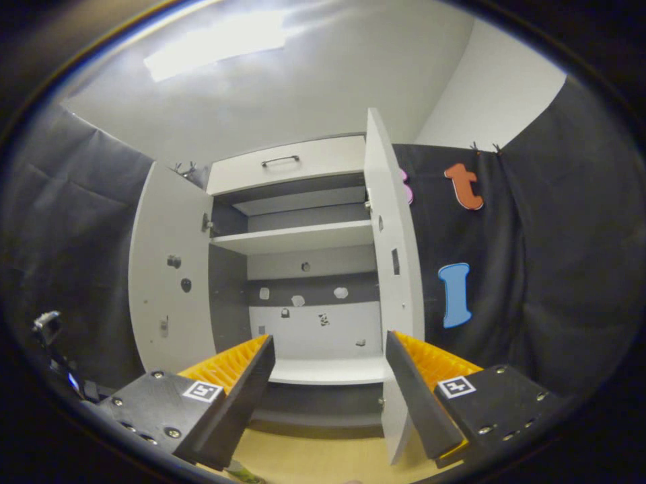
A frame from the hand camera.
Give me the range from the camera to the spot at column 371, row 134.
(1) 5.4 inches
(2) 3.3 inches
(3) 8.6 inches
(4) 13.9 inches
4
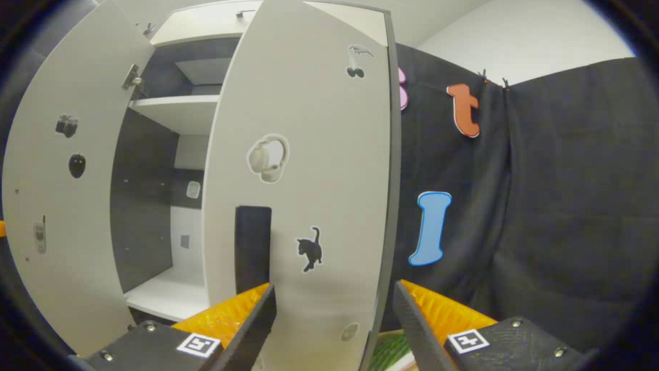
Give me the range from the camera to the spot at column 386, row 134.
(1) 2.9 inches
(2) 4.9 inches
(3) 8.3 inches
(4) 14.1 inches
4
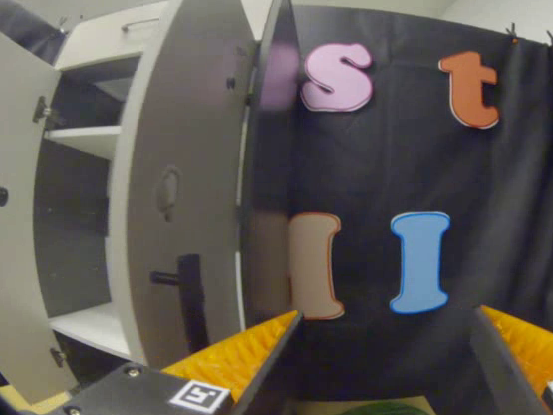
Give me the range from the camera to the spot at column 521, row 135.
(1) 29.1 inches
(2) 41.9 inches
1
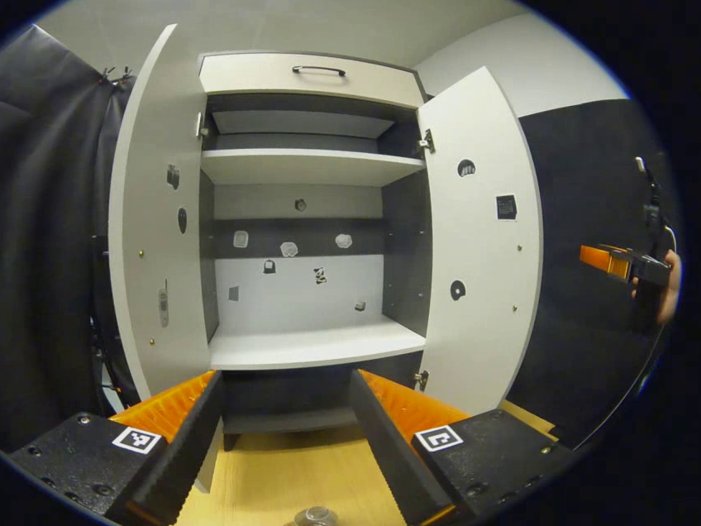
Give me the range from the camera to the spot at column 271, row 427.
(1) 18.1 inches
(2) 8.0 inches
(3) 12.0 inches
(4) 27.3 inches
1
